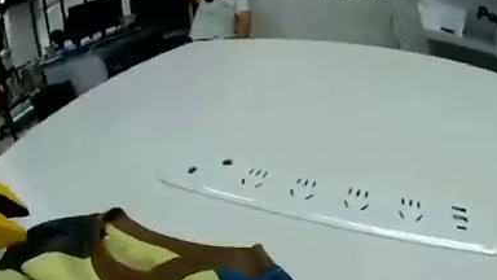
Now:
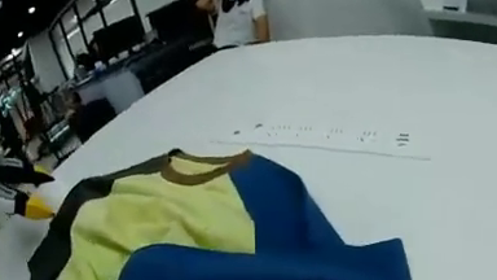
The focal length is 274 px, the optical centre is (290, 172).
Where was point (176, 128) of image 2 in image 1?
[113, 145]
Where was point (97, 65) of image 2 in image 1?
[66, 44]
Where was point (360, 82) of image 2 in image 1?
[374, 108]
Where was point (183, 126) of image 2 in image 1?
[122, 142]
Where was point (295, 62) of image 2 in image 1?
[283, 67]
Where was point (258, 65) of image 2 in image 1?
[235, 65]
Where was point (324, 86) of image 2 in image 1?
[324, 107]
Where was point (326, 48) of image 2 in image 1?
[322, 55]
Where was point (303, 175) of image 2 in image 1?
out of view
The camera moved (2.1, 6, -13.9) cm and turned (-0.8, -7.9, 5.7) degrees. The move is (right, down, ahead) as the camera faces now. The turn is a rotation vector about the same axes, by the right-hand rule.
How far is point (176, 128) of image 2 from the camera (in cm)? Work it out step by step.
Match in image 1: (113, 145)
Lens distortion: too large to triangulate
Depth by eye ≈ 45.8 cm
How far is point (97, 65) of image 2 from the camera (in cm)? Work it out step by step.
Match in image 1: (66, 44)
Lens distortion: too large to triangulate
Depth by eye ≈ 201.9 cm
